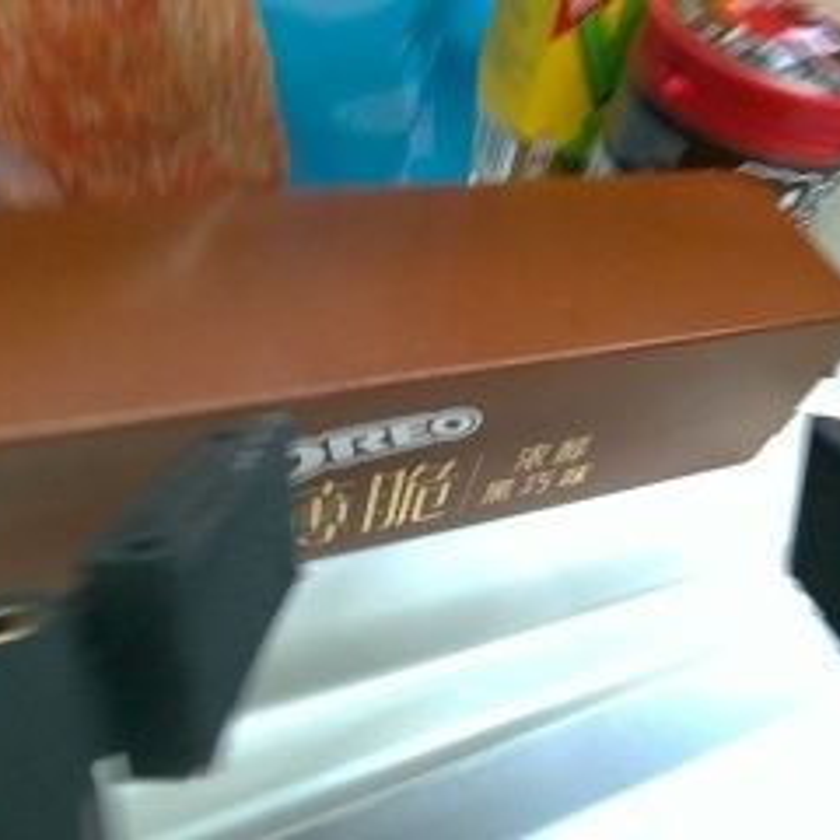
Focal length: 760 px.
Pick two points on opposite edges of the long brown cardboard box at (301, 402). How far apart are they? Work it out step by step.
Physical size: about 6.8 cm
Opposite edges: (289, 196), (311, 559)
Size in the image = sqrt((311 - 289)^2 + (559 - 196)^2) = 364 px
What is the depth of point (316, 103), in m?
0.155
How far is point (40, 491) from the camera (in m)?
0.088
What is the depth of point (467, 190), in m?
0.146
